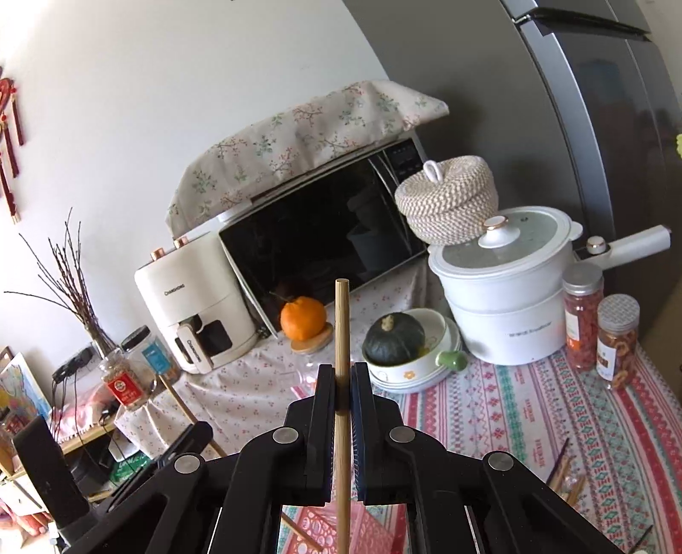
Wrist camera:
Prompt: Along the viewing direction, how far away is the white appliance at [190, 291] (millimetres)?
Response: About 642 mm from the camera.

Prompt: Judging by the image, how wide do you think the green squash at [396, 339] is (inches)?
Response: 4.0 in or so.

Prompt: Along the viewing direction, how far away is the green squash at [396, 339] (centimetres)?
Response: Close to 49.0 cm.

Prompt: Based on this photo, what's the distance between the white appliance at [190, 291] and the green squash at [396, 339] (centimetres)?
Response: I get 45.8 cm.

